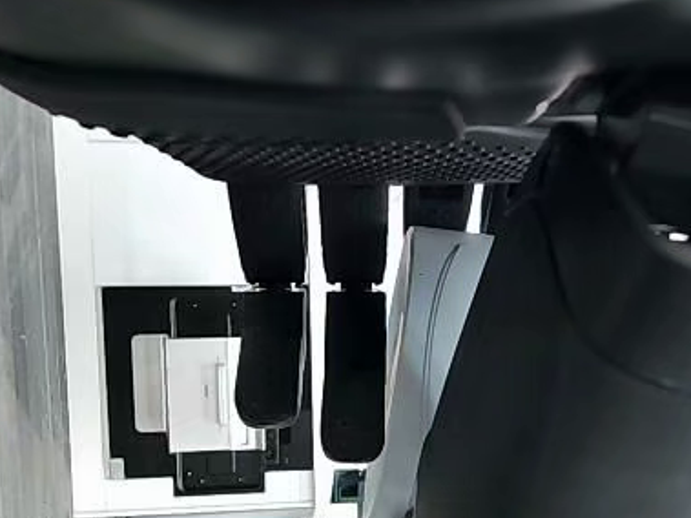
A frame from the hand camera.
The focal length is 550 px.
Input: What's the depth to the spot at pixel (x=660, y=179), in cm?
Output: 5.7 centimetres
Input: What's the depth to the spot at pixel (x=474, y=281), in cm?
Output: 11.4 centimetres
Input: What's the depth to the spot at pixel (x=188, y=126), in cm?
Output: 6.9 centimetres
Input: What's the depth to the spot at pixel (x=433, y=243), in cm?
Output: 12.3 centimetres
